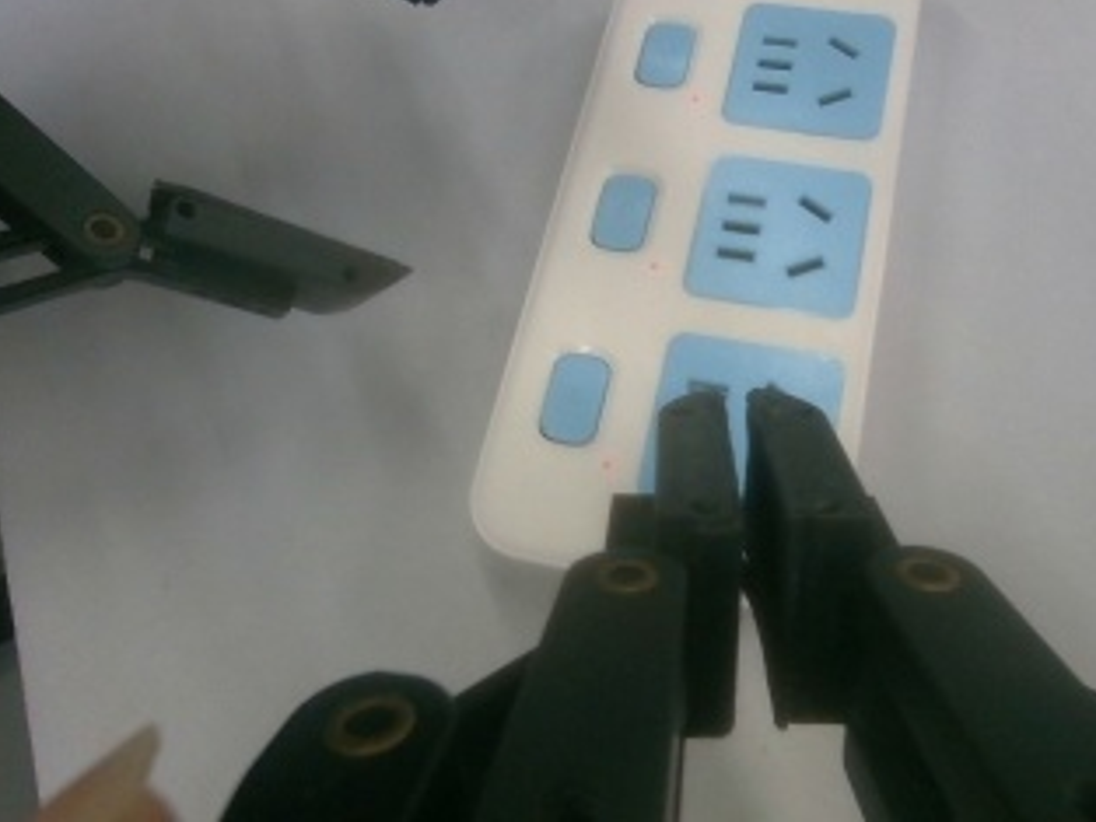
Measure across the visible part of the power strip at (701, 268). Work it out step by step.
Real span: about 6.9 cm
Endpoints: (544, 245), (877, 295)
Apparent span = sqrt((877 - 544)^2 + (295 - 245)^2) = 337 px
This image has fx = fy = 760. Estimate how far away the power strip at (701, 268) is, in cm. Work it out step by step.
Depth = focal length * real span / apparent span = 760 * 6.9 / 337 = 15.6 cm
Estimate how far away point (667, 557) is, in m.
0.070
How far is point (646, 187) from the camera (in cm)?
16.1
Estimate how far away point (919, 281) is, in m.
0.181
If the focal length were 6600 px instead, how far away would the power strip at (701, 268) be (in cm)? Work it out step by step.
Depth = focal length * real span / apparent span = 6600 * 6.9 / 337 = 135.1 cm
